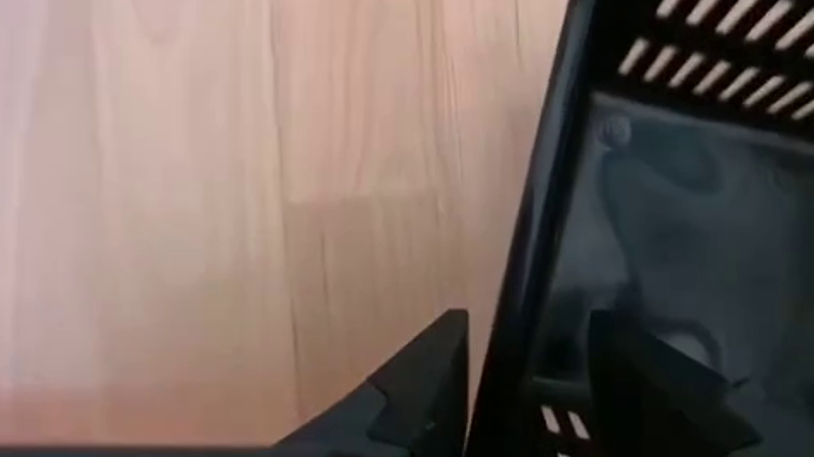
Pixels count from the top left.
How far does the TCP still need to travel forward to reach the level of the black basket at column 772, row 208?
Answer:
The black basket at column 772, row 208: 50 millimeters.
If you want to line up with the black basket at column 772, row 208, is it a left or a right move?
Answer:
My answer: right.
